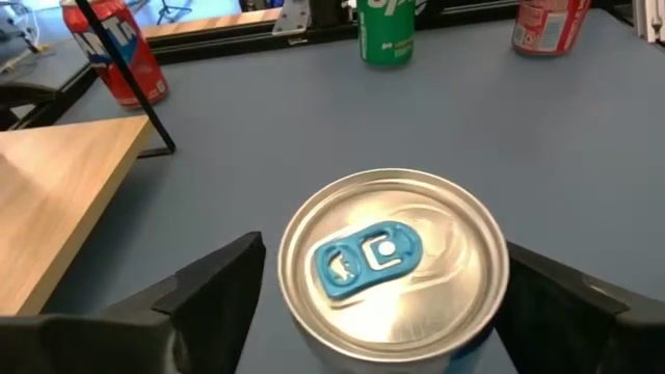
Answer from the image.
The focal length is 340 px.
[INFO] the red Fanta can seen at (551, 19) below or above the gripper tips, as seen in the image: above
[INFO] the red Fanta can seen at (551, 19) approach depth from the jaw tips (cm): 29.2
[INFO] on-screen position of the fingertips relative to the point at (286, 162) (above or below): below
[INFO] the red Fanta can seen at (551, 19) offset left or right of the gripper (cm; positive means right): 21.3
